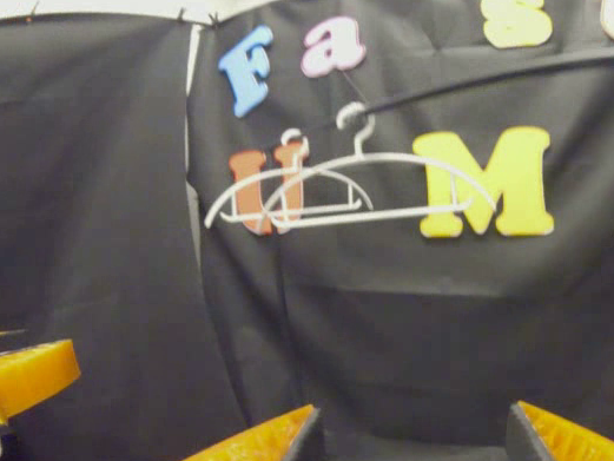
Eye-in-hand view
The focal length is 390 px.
**Question:** how far apart the surface at (167, 251) and the surface at (560, 165)
**Answer:** 122.3 centimetres

**Question:** how far apart the surface at (160, 326) and the surface at (311, 195)
**Answer:** 71.2 centimetres

**Question:** how far apart the surface at (494, 130) and the surface at (541, 387)
**Answer:** 86.0 centimetres

